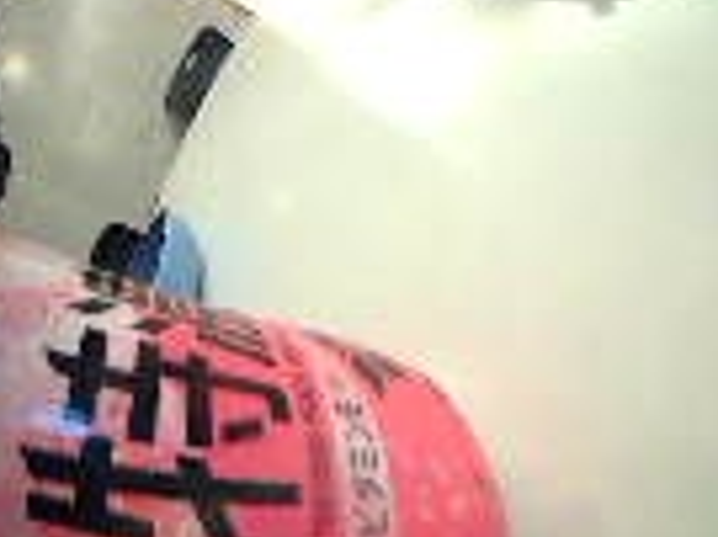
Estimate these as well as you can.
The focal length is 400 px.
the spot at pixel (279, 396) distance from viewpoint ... 7 centimeters.
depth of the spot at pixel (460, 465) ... 8 centimeters.
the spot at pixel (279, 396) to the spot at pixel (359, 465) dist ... 2 centimeters.
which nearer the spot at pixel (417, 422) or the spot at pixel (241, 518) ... The spot at pixel (241, 518).
